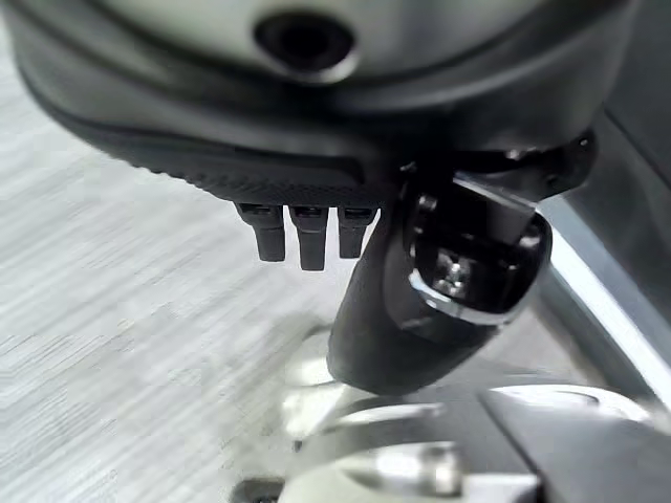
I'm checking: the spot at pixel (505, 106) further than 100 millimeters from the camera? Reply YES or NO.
NO
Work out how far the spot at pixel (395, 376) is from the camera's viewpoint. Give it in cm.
11.3 centimeters
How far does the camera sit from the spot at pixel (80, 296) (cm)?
58.3 centimeters
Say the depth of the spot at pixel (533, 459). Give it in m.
0.159 meters
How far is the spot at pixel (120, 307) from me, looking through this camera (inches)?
23.3 inches
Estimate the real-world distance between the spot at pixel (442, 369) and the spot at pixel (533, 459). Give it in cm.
11.1 centimeters
